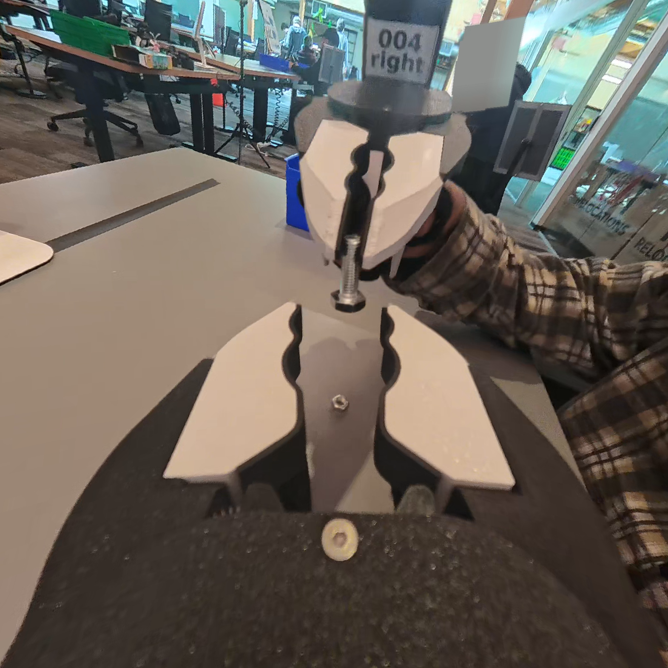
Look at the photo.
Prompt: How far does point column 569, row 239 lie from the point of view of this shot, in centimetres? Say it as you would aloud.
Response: three hundred thirty centimetres

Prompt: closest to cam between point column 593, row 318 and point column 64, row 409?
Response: point column 64, row 409

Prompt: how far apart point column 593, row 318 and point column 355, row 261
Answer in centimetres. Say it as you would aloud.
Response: thirty-six centimetres

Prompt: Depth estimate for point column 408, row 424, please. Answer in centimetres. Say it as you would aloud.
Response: seven centimetres

